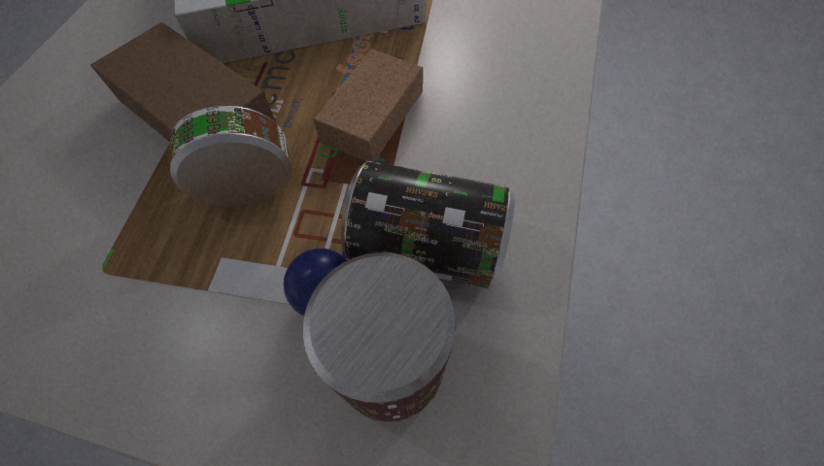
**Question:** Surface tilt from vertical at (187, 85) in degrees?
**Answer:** 90

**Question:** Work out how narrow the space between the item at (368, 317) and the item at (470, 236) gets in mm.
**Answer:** 22

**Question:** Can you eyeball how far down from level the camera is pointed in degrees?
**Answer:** 62

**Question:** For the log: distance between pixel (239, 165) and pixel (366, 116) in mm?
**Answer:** 115

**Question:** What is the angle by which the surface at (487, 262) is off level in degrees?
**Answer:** 56

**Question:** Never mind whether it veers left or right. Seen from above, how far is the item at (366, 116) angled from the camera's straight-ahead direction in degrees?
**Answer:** 28

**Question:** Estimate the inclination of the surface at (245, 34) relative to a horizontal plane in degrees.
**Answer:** 90

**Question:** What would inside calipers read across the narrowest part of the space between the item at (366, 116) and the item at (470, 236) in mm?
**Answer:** 35

